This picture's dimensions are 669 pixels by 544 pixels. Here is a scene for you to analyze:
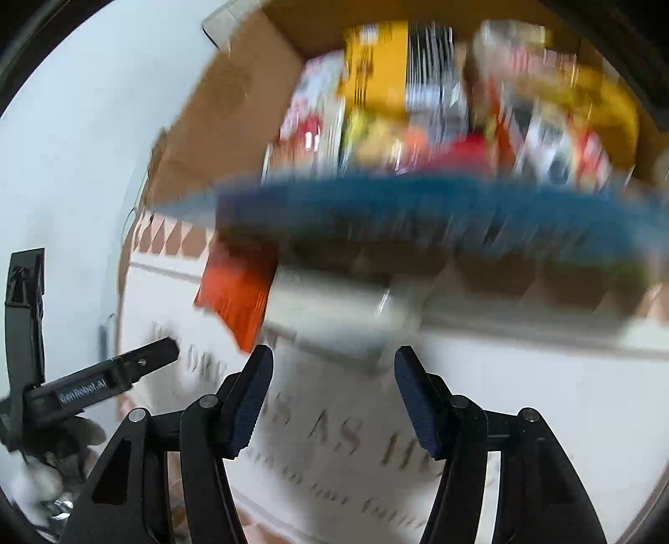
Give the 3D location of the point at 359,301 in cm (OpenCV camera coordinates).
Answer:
(1.6, 1.0, 14.8)

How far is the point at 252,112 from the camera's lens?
0.175 meters

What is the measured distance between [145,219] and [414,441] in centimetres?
46.5

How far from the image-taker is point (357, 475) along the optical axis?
0.139 m

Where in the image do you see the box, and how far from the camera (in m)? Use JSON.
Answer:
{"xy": [226, 109], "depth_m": 0.154}

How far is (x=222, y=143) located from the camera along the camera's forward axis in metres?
0.159

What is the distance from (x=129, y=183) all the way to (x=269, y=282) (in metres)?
0.597

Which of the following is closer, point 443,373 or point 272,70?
point 443,373

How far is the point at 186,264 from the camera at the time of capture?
0.252 m

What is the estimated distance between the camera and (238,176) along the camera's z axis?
0.181m

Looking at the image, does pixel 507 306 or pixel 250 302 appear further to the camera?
pixel 250 302

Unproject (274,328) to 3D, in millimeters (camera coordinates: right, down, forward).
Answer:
(-42, 33, 182)

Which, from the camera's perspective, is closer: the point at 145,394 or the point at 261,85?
the point at 261,85

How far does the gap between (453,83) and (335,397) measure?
0.218 meters

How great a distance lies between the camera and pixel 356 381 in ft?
0.499

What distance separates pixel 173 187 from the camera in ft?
0.443

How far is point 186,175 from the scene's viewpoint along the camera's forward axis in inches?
5.57

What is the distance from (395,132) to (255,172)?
0.118 metres

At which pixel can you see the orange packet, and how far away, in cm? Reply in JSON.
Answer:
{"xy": [236, 289], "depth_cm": 17.1}
